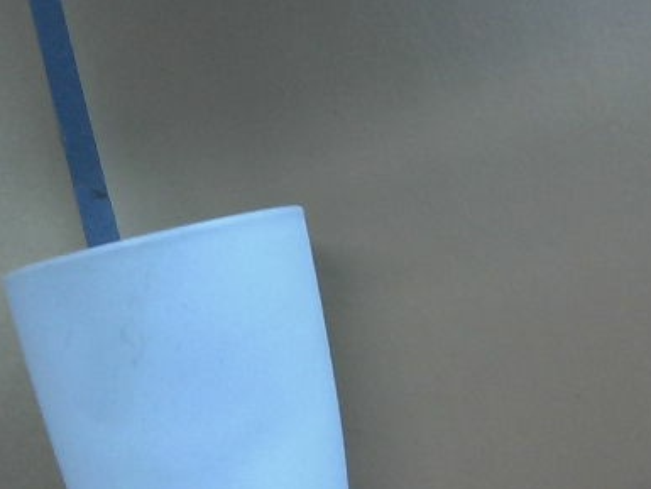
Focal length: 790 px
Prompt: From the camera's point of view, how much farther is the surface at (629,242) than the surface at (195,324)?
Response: From the camera, the surface at (629,242) is more distant than the surface at (195,324) by 8.7 cm.

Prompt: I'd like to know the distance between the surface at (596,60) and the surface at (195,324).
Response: Straight-line distance, the surface at (596,60) to the surface at (195,324): 16.6 cm.

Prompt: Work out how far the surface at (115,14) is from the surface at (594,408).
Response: The straight-line distance between the surface at (115,14) and the surface at (594,408) is 19.2 cm.

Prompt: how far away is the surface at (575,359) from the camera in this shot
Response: Along the camera's viewing axis, the surface at (575,359) is 25.2 cm out.

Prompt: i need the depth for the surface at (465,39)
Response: The estimated depth of the surface at (465,39) from the camera is 25.7 cm.

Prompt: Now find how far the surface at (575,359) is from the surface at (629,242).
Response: A string stretched from the surface at (629,242) to the surface at (575,359) would measure 4.1 cm.

